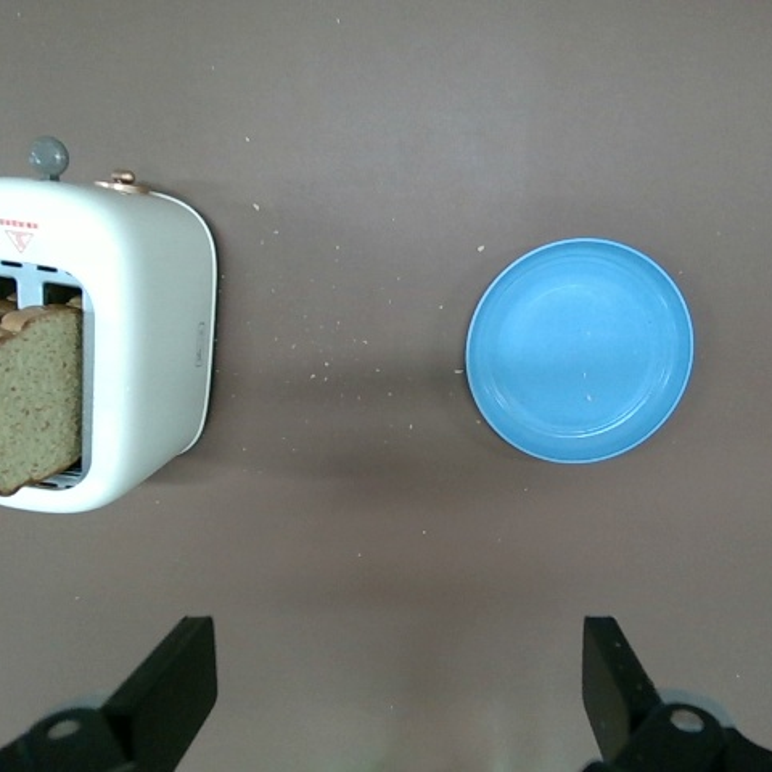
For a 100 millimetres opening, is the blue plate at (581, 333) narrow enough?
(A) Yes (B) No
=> B
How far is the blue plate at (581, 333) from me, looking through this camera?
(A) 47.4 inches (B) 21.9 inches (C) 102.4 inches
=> B
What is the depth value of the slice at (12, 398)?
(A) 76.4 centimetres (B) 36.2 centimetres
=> B
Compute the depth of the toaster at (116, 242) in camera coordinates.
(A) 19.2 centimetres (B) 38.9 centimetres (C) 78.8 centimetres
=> B
